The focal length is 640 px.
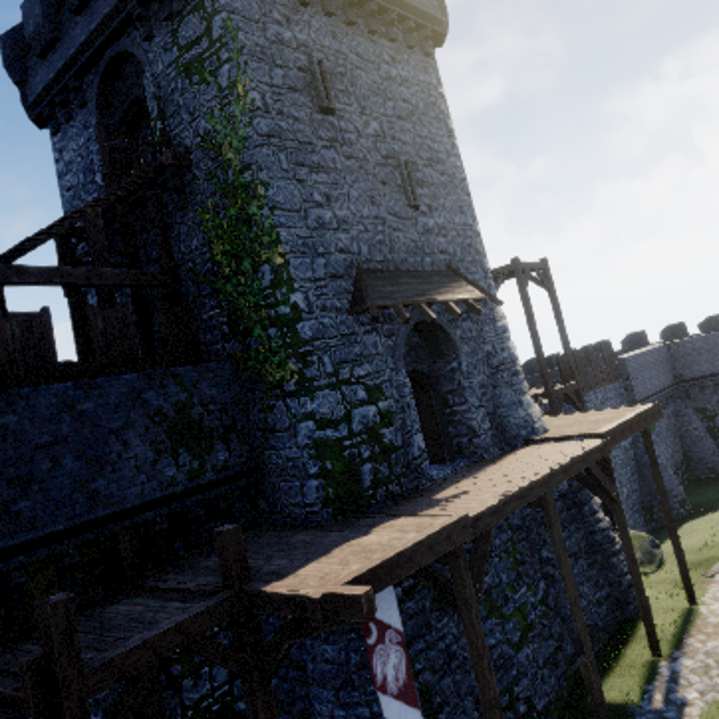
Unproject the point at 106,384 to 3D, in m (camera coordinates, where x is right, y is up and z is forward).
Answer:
(-5.09, -0.46, 12.32)

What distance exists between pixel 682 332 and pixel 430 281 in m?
37.7

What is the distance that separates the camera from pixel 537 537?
62.5 feet

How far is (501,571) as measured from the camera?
17201mm

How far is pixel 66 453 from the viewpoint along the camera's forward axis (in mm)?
11400

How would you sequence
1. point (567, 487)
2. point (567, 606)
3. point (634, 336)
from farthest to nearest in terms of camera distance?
point (634, 336) > point (567, 487) > point (567, 606)

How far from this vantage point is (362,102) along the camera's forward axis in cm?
1779

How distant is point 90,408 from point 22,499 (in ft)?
6.75

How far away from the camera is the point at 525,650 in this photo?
16575 mm

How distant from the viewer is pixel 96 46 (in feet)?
56.6

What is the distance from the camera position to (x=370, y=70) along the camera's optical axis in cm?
1844

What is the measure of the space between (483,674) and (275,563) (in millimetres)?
4178

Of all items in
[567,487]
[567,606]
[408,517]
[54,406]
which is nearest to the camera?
[54,406]

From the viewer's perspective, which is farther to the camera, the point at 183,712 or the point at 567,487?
the point at 567,487

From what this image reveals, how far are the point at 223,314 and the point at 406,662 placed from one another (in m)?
8.65

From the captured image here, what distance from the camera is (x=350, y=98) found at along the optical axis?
57.1ft

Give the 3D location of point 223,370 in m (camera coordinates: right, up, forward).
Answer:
(-3.30, -0.20, 14.94)

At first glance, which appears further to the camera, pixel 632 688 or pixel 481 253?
pixel 481 253

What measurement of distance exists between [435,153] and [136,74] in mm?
9609

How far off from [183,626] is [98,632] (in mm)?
1572

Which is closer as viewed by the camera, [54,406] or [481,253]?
[54,406]

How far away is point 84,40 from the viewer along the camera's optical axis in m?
17.4

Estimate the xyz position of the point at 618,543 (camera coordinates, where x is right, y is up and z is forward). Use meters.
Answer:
(7.88, -5.55, 21.13)
